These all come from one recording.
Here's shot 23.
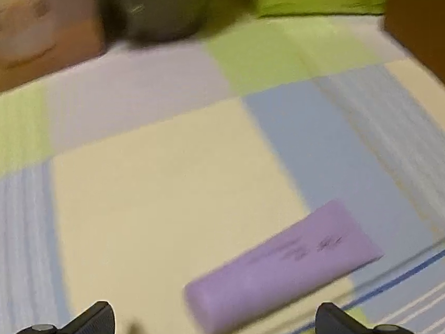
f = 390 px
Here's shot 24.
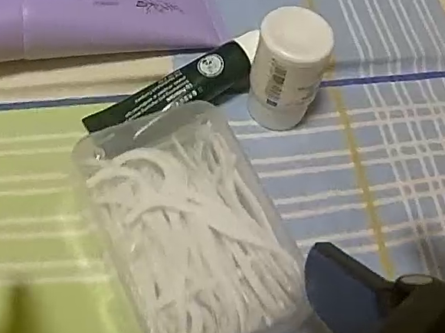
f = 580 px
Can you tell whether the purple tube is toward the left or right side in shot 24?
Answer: left
